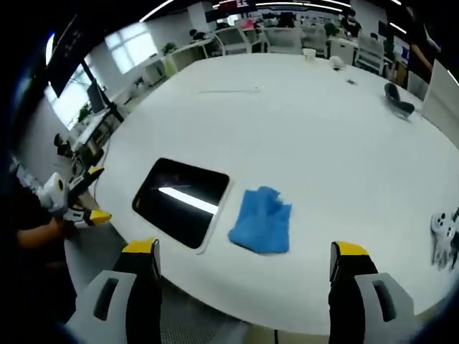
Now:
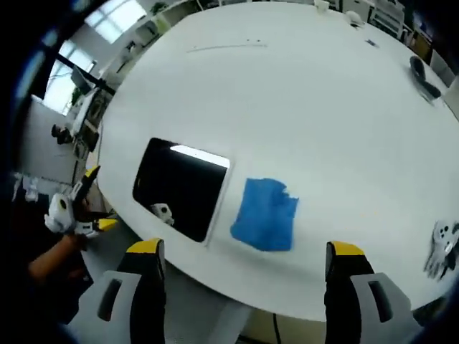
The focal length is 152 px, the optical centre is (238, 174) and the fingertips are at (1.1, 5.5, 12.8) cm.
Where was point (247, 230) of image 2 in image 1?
[244, 234]
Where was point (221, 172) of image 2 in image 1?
[221, 188]
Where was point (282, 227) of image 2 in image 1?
[278, 230]
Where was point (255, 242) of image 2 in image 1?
[253, 245]
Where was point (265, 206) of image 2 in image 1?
[262, 211]
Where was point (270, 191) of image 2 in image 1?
[265, 198]
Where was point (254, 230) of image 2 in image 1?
[252, 234]
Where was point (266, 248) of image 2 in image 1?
[263, 250]
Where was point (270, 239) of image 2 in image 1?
[267, 242]
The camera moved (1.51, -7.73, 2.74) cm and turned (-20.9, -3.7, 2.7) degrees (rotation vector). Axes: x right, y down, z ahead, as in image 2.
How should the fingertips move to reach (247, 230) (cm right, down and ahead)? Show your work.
Match in image 1: (244, 234)
Lens distortion: small
With the camera's turn undone = (244, 234) rotated by (20.9, 3.7, -2.7) degrees = (255, 175)
Parallax in y = 175 − 230 = -55 px
Pixels from centre = 175 − 174 = 1 px
Depth = (focal length × move down − pixels from centre × move ahead) / parallax = (152 × (-7.73) − 1 × 2.74) / (-55) = (-1174.96 − 2.74) / (-55) = -1177.7 / (-55) = 21.4 cm
Right of the camera ≈ 1.3 cm
Down from the camera ≈ 8.3 cm
From the fingertips = (right, down, depth) − fingertips = (1.3, 8.3, 21.4) − (1.1, 5.5, 12.8) = (0.2, 2.8, 8.6) cm
Between the fingers? no
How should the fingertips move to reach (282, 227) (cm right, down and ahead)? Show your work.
Match in image 1: (278, 230)
Lens distortion: small
With the camera's turn undone = (278, 230) rotated by (20.9, 3.7, -2.7) degrees = (287, 171)
Parallax in y = 171 − 227 = -56 px
Pixels from centre = 171 − 174 = -3 px
Depth = (focal length × move down − pixels from centre × move ahead) / parallax = (152 × (-7.73) − (-3) × 2.74) / (-56) = (-1174.96 − (-8.22)) / (-56) = -1166.74 / (-56) = 20.8 cm
Right of the camera ≈ 6.6 cm
Down from the camera ≈ 7.8 cm
From the fingertips = (right, down, depth) − fingertips = (6.6, 7.8, 20.8) − (1.1, 5.5, 12.8) = (5.5, 2.3, 8.0) cm
Between the fingers? no
